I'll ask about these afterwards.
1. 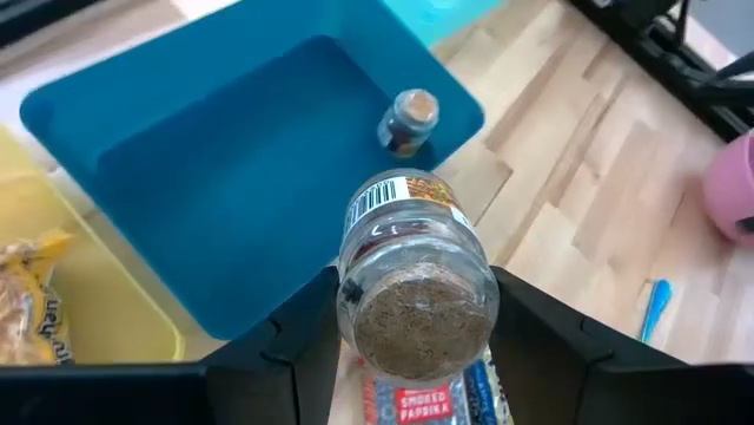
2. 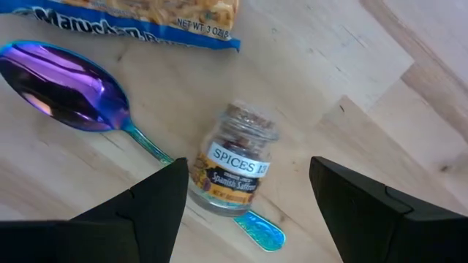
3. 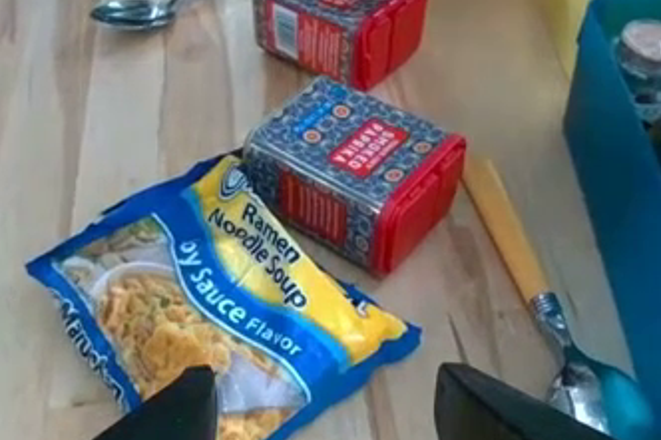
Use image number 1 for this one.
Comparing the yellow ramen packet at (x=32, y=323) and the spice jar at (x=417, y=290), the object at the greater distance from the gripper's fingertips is the yellow ramen packet.
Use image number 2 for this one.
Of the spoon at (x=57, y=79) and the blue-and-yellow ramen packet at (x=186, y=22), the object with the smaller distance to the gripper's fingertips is the blue-and-yellow ramen packet.
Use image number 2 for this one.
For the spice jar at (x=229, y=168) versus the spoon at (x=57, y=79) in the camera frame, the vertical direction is down.
